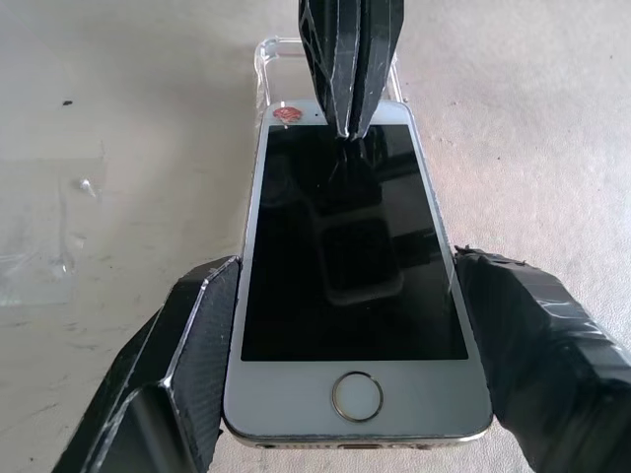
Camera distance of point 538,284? around 7.2 cm
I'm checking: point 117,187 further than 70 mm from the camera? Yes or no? yes
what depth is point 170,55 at around 17.6 cm
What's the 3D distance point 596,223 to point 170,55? around 19.3 cm
